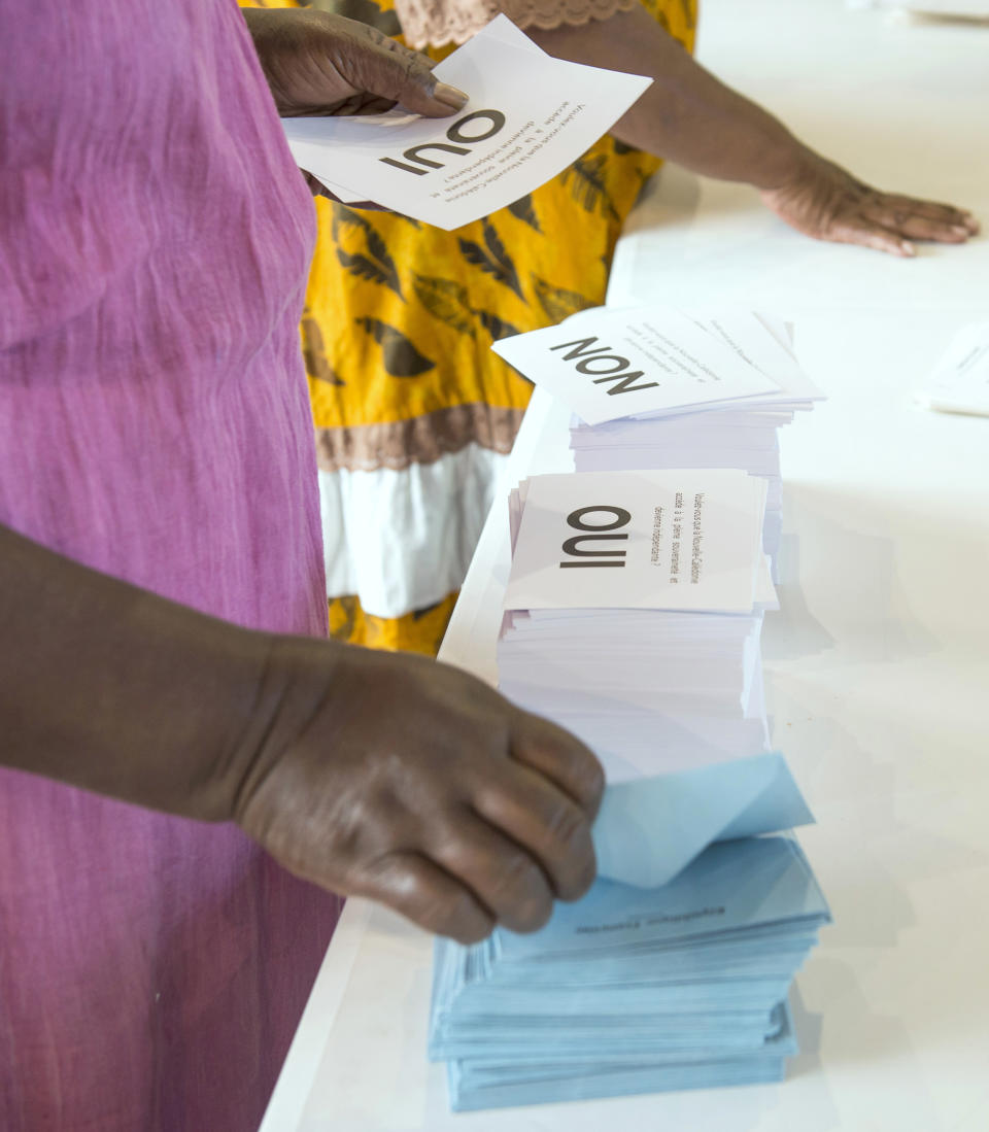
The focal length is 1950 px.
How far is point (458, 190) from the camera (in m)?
1.00
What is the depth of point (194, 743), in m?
0.67
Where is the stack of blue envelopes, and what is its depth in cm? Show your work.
Location: (644, 955)
Edge pixels: (454, 1104), (811, 819)
Span in pixels = sqrt((811 - 454)^2 + (1104 - 819)^2) = 457 px
Physical span: about 17.0 cm
Distance from the camera = focal length * physical span / span in pixels = 1950 * 17.0 / 457 = 72.5 cm
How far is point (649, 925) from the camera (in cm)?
72.3
